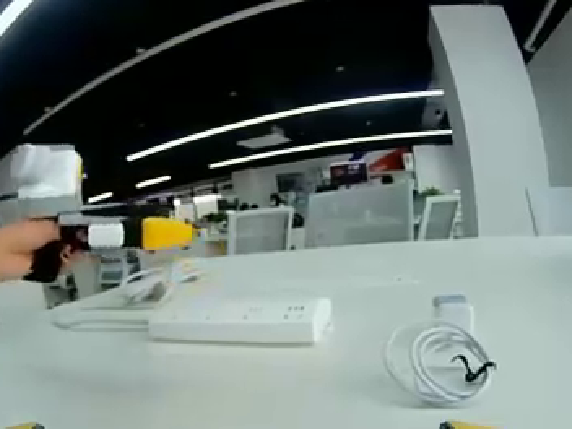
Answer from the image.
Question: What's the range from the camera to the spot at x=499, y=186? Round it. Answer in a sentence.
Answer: The camera is 2.4 metres from the spot at x=499, y=186.

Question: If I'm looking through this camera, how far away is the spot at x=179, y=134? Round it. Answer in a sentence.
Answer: The spot at x=179, y=134 sits about 4.8 metres away.

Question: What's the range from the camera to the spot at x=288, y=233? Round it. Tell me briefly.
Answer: Around 2.0 metres.

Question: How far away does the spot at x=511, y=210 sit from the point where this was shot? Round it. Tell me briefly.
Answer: Somewhere near 2.4 metres.

